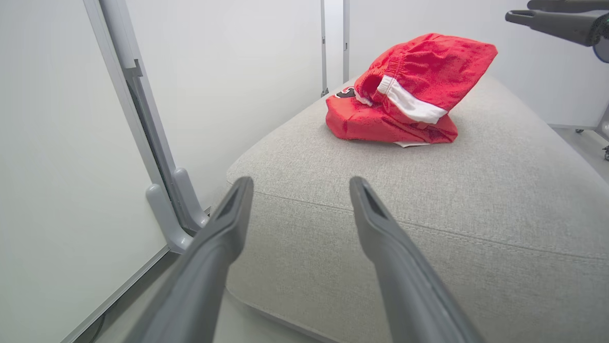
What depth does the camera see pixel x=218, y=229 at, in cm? 7.8
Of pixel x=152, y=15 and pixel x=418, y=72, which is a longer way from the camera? pixel x=152, y=15
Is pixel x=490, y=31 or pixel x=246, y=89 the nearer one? pixel x=246, y=89
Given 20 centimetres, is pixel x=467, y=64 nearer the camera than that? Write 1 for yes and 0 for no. 0
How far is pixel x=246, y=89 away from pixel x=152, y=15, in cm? 34.5
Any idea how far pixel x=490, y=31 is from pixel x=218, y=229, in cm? 138.1
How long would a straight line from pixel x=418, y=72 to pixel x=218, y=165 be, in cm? 61.1
